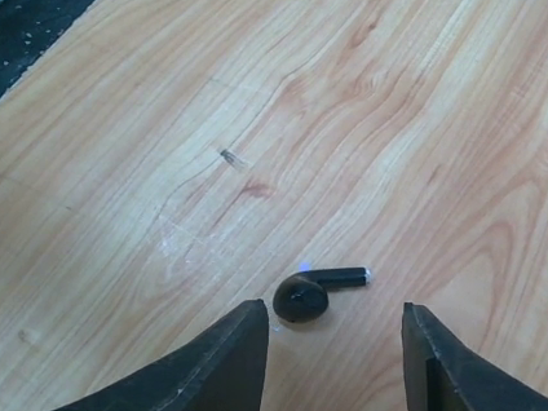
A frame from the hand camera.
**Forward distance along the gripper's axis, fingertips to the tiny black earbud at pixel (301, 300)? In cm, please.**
around 1.3 centimeters

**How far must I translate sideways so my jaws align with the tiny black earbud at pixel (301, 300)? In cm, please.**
1.0 centimeters to the left

